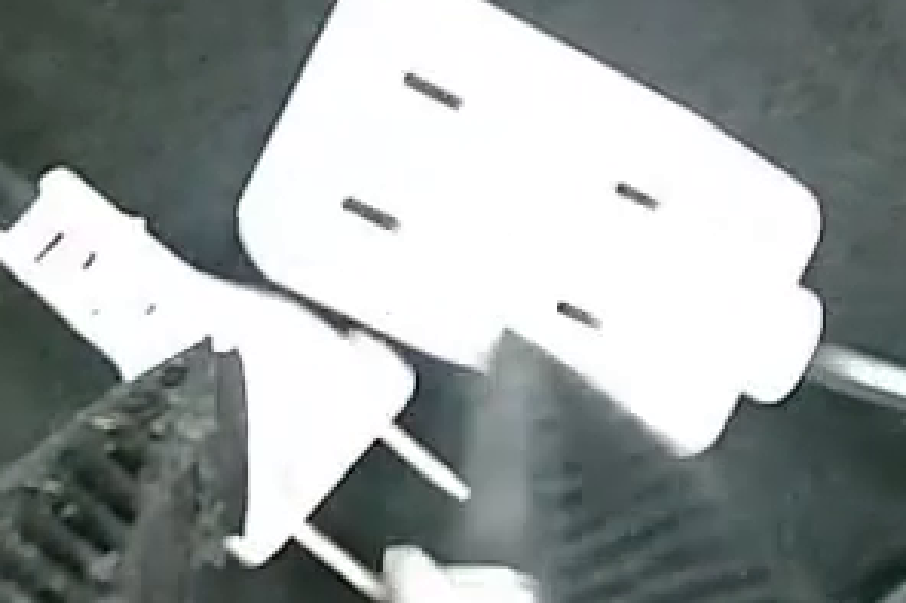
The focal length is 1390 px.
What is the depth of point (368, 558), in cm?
14.1
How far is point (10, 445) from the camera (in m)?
0.134
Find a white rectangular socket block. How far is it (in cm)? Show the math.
Pixel: (463, 185)
Opposite edges: (293, 98), (810, 357)
Apparent size = sqrt((810 - 293)^2 + (357 - 98)^2) = 578 px
True size: about 5.4 cm
Depth = focal length * true size / apparent size = 1390 * 5.4 / 578 = 13.0 cm
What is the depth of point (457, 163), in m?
0.124
